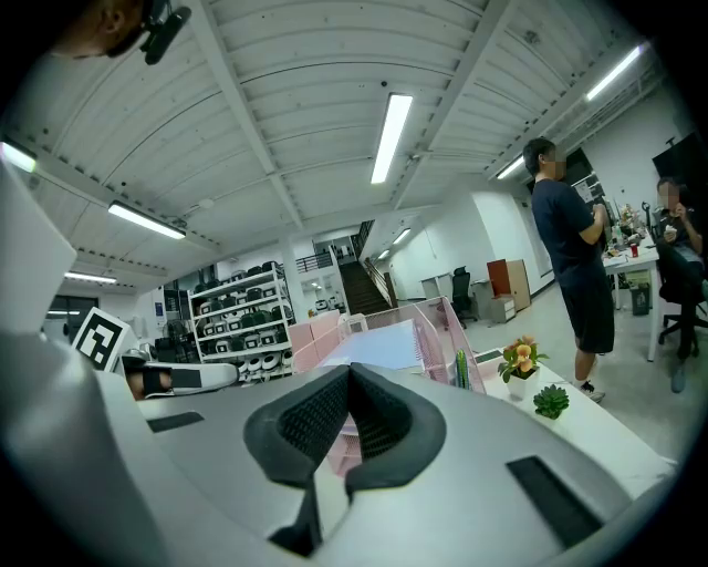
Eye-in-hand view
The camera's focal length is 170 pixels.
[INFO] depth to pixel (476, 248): 2.87 m
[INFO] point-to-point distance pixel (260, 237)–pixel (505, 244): 4.90 m
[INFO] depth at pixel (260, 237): 3.19 m
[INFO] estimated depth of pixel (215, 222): 2.32 m
